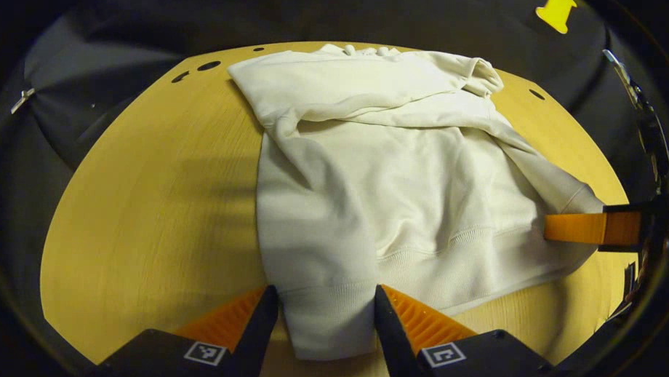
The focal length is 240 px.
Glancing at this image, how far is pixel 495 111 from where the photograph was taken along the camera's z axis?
0.279 meters

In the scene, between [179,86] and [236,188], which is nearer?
[236,188]

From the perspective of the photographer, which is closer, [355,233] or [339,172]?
[355,233]

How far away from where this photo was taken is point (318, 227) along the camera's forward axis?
15.4 cm

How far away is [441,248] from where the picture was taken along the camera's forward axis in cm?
15.3

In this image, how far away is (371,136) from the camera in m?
0.227

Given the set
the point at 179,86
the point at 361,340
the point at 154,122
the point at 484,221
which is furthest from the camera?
the point at 179,86

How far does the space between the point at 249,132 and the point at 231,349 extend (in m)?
0.226

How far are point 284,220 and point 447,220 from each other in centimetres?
12.4

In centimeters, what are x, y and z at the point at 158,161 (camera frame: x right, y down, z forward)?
(-20.1, -3.7, 20.9)

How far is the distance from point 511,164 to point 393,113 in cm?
15.0

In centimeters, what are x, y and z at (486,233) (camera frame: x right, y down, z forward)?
(11.4, 3.7, 14.4)

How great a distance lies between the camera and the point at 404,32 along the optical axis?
1.370 feet

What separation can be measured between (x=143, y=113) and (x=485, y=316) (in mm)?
550

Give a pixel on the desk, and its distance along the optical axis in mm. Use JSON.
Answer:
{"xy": [154, 219], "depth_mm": 164}

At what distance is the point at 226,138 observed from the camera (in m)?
0.228

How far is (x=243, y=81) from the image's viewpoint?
10.54 inches

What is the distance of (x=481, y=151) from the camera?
210 millimetres
